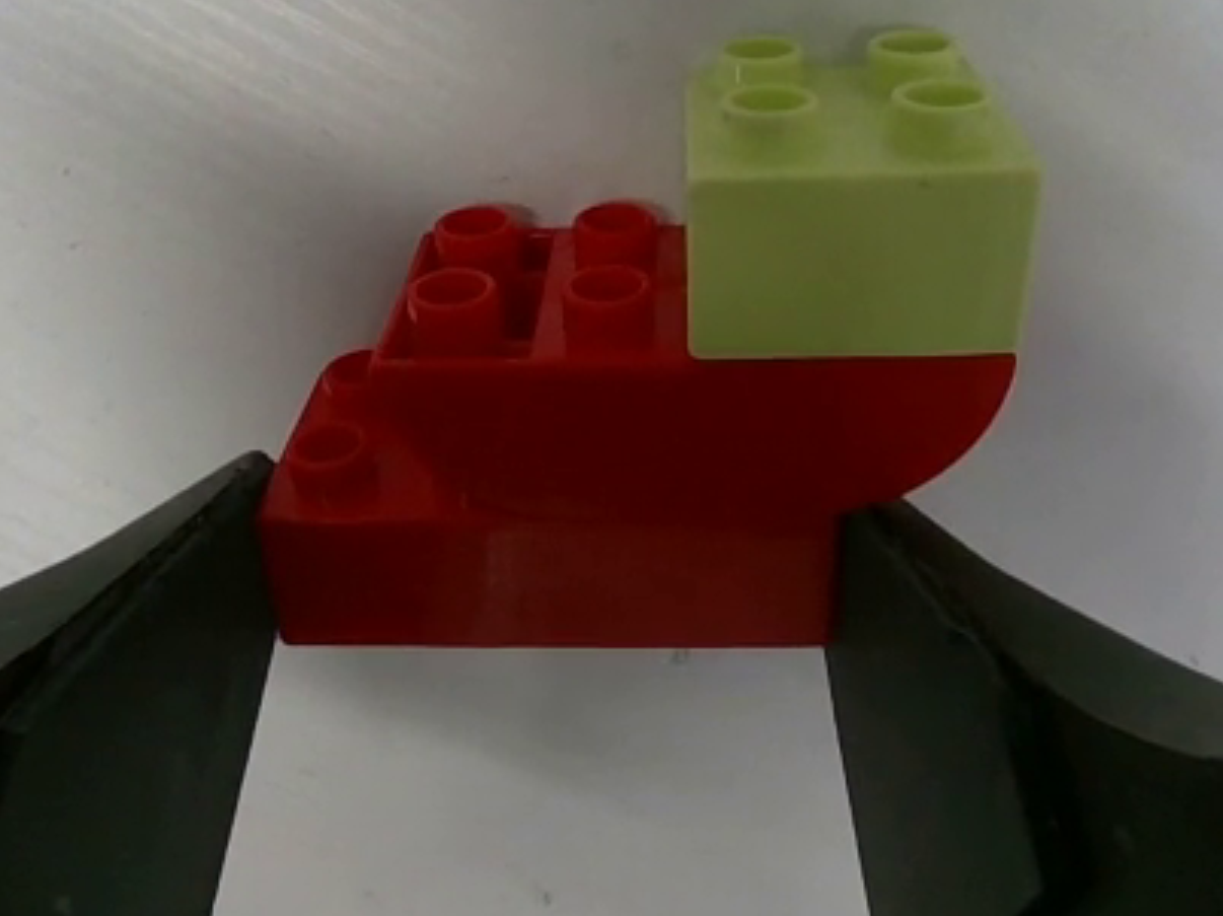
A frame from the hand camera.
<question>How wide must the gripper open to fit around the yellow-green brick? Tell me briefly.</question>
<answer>I'd estimate 31 mm.</answer>
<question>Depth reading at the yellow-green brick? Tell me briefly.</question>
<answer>Close to 107 mm.</answer>
